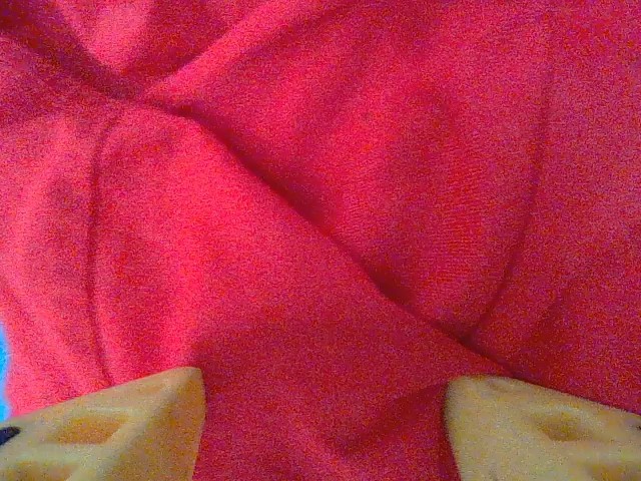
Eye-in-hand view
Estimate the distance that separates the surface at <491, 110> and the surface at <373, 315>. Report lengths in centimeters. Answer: Close to 4.7 cm.
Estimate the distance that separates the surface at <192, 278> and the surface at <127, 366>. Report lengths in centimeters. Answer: Close to 2.9 cm.
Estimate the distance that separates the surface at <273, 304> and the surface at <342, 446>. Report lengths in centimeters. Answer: Close to 3.5 cm.
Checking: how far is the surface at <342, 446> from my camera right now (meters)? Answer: Looks like 0.086 m.
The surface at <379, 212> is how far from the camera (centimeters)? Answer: It's roughly 7.9 cm from the lens.
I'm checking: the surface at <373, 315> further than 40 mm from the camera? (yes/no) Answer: Yes
